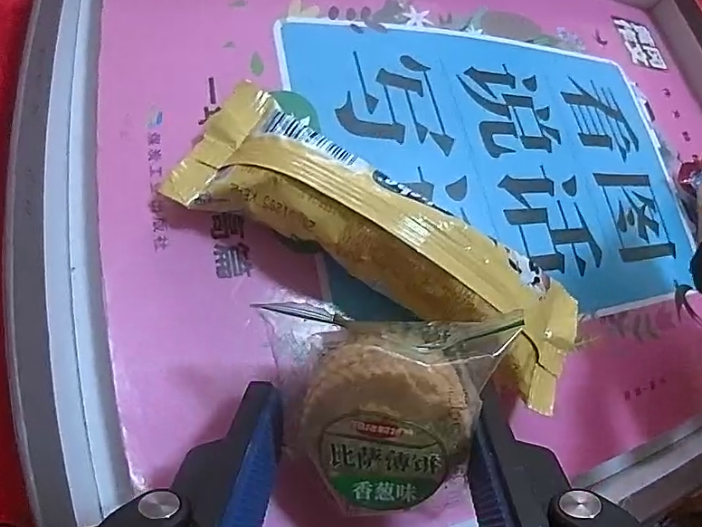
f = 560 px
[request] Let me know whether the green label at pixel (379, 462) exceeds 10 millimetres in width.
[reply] yes
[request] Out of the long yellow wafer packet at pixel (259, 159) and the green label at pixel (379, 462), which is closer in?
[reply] green label
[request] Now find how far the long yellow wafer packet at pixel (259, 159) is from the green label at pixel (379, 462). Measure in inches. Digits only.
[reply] 2.9
